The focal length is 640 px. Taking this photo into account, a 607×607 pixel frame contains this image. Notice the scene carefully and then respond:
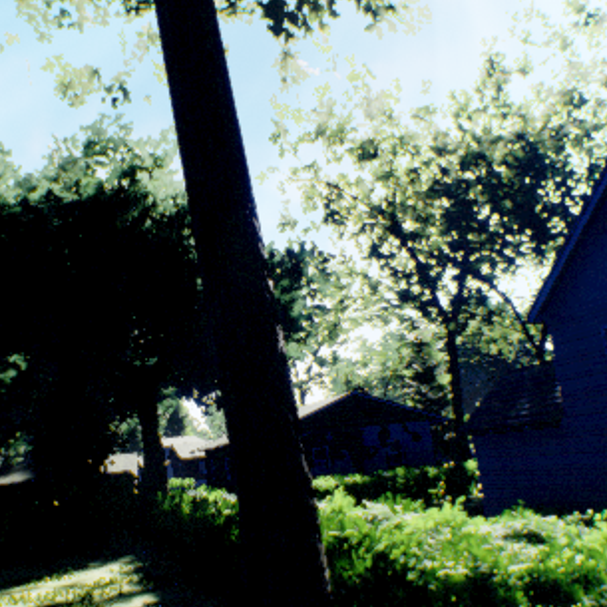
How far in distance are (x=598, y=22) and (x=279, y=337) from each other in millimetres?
38550

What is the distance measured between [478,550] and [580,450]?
17.1m

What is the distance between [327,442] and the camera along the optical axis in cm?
3865

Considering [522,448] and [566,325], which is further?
[522,448]

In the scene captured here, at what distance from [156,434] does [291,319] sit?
1374 cm

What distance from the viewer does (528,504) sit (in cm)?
2334

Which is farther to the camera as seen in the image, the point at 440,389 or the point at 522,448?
the point at 440,389

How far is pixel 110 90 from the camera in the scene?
9.66 m

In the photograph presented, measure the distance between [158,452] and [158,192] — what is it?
18.5 m

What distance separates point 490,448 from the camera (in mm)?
25168

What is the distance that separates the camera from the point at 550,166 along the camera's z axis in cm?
4265

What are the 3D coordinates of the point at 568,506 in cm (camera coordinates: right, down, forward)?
(844, 674, 2169)

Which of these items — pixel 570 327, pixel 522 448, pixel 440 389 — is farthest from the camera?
pixel 440 389

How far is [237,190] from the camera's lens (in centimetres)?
530

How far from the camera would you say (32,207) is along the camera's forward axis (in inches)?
1598

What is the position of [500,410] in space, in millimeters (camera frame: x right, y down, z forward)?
(7321, 4256, 25416)

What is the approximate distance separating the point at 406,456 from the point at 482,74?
22.9 m

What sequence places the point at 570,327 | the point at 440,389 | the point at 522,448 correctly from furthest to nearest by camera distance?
the point at 440,389 > the point at 522,448 > the point at 570,327

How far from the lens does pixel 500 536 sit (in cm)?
702

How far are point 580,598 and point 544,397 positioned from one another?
19932 mm

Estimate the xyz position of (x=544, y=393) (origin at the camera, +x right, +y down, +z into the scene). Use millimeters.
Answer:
(8400, 3354, 24070)

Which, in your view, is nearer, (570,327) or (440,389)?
(570,327)

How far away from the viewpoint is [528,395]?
24869mm
